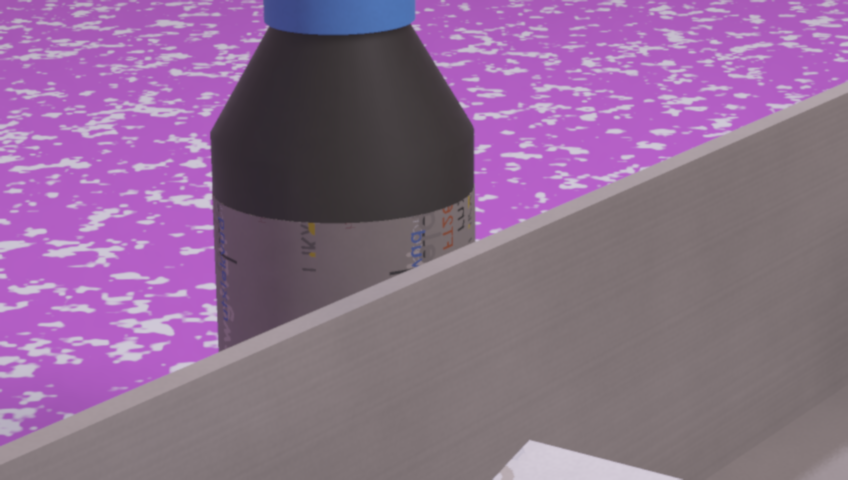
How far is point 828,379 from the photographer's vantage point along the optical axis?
1.699 feet

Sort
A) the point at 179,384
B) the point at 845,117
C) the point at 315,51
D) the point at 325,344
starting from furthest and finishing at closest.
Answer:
the point at 845,117 > the point at 315,51 > the point at 325,344 > the point at 179,384

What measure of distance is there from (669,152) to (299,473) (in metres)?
0.403

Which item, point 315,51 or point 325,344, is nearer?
point 325,344

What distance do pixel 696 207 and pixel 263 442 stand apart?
136 mm

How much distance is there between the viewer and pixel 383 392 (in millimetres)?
373

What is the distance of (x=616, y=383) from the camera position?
0.437 meters

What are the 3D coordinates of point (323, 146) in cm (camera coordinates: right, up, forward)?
(-1.9, 1.8, 42.5)

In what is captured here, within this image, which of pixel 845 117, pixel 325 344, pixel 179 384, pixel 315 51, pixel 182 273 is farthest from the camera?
pixel 182 273

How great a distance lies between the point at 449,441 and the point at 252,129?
0.079m

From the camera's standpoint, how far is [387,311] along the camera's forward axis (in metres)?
0.370

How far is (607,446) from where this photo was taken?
1.436 ft

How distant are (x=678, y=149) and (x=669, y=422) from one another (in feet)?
0.978

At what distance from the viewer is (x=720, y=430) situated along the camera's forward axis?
0.477m

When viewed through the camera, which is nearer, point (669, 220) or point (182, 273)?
point (669, 220)

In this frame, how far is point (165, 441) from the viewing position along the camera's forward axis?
329mm

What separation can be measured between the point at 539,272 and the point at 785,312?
10.5 centimetres

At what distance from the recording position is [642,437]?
44.9 cm

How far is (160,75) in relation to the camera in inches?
33.84

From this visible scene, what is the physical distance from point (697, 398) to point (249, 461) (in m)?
0.146

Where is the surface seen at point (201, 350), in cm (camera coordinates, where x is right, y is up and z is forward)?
(-5.6, -2.8, 56.4)

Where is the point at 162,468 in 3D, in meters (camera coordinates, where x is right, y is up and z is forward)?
(-0.038, -0.034, 0.330)
